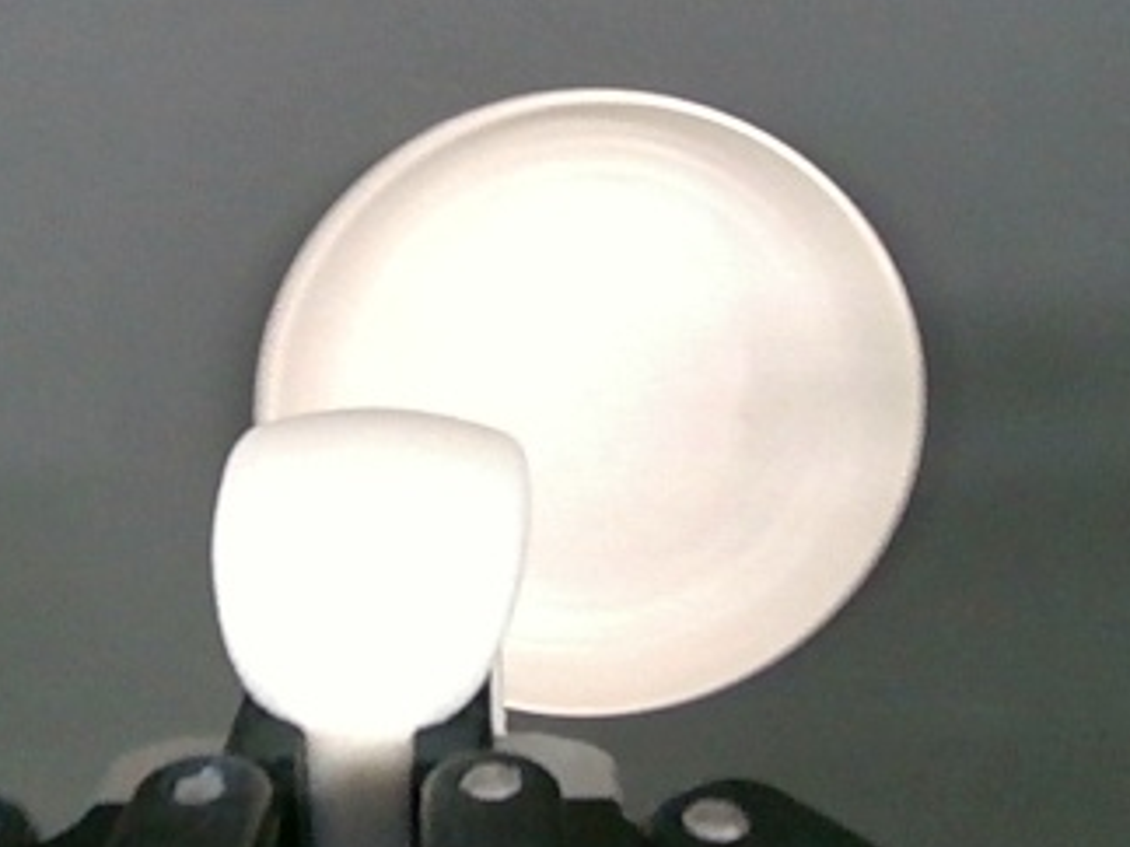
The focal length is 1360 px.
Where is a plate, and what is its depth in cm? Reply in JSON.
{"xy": [617, 278], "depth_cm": 41.7}
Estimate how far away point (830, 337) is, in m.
0.415
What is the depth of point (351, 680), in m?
0.131
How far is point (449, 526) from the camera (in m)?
0.140
